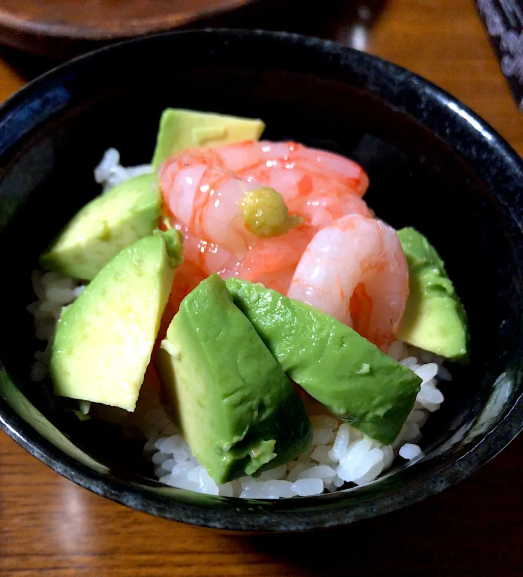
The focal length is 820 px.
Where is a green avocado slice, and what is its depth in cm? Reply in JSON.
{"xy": [229, 388], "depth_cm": 19.6}
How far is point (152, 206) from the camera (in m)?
0.242
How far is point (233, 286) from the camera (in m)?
0.212
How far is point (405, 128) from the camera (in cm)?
25.6
